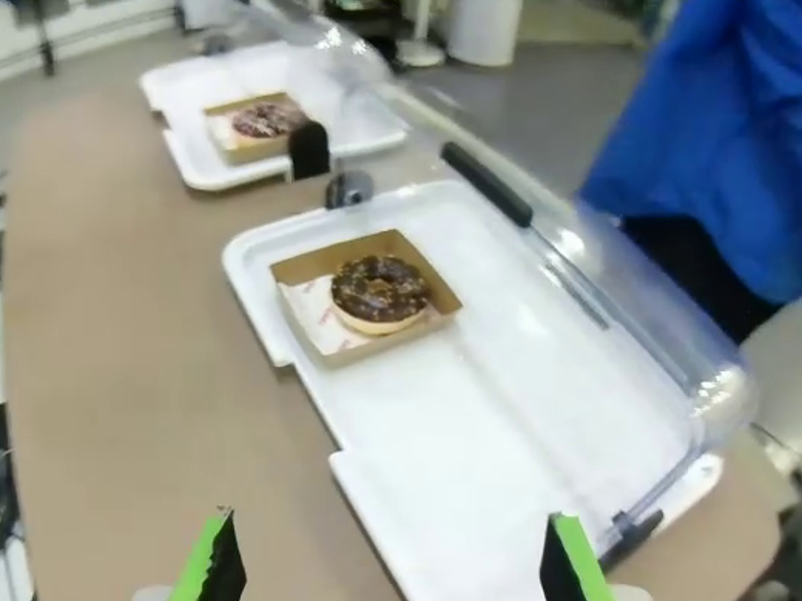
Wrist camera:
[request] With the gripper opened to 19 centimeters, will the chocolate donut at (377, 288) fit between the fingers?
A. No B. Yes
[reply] B
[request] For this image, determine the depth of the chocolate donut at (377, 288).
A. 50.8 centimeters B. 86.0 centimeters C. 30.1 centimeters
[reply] A
